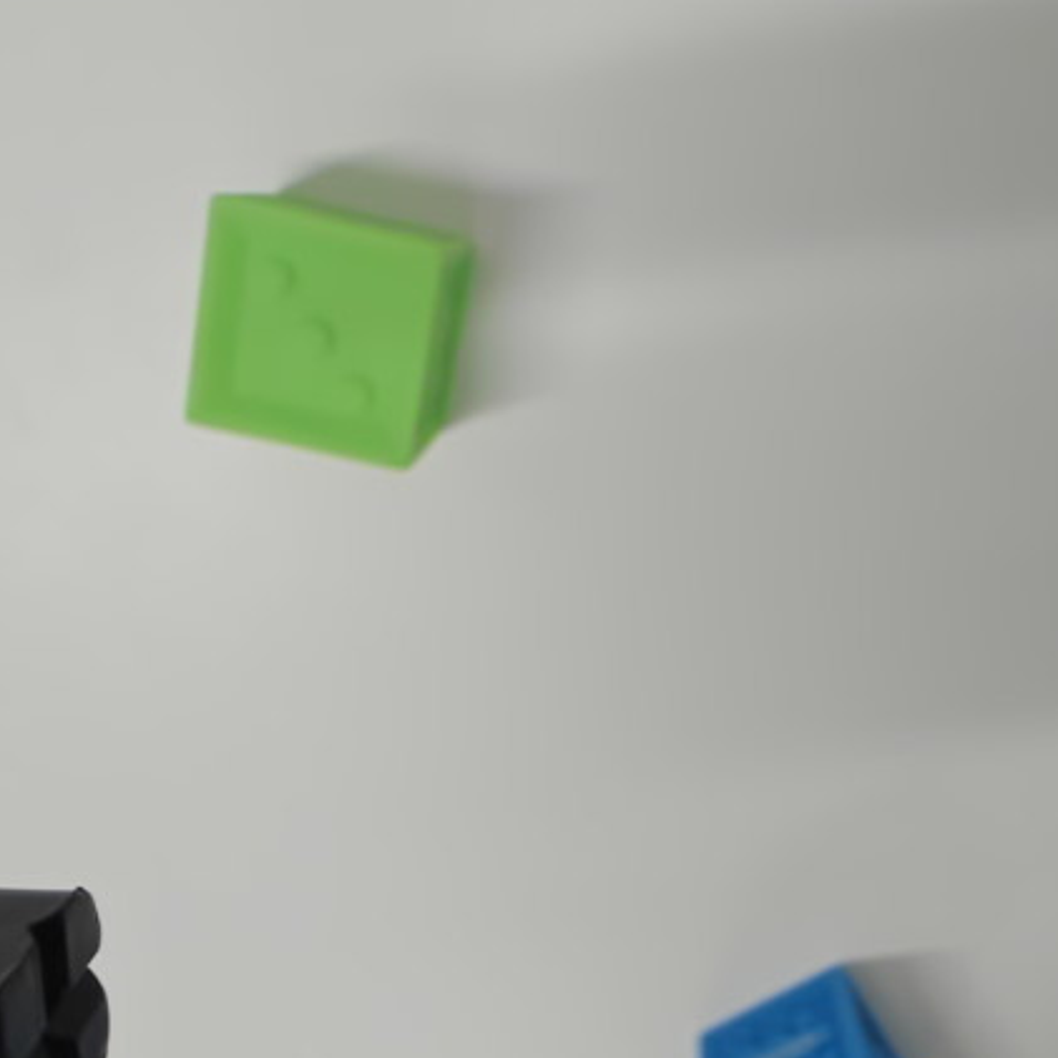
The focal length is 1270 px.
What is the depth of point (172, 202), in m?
0.343
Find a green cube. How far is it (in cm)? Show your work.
Pixel: (330, 312)
Endpoints: (300, 443), (351, 215)
Apparent size = √((351 − 300)² + (443 − 215)²) = 234 px
Actual size ≈ 5.5 cm
Depth = focal length × actual size / apparent size = 1270 × 5.5 / 234 = 29.9 cm
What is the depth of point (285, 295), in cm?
29.7
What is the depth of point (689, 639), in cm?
37.6
